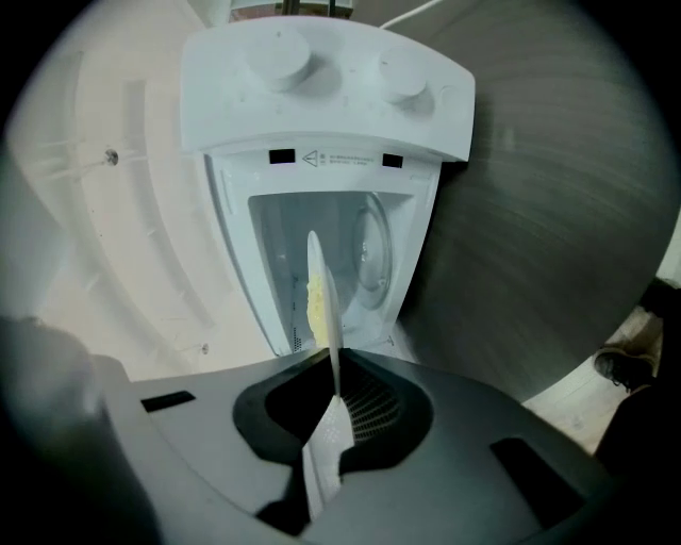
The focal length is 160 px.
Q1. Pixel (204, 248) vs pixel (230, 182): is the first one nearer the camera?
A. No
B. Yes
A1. A.

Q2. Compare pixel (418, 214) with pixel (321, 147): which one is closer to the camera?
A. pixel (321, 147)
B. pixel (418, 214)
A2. A.

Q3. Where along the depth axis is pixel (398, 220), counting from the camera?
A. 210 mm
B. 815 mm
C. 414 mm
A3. A.

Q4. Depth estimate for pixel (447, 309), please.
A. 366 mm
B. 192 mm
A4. B.

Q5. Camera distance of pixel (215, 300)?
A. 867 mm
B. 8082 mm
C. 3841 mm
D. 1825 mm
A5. C.

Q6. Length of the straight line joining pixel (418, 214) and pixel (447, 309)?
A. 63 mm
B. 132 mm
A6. B.

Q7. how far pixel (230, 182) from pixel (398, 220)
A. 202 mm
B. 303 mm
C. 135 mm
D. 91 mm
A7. A.

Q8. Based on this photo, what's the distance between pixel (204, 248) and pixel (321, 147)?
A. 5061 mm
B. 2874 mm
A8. A.

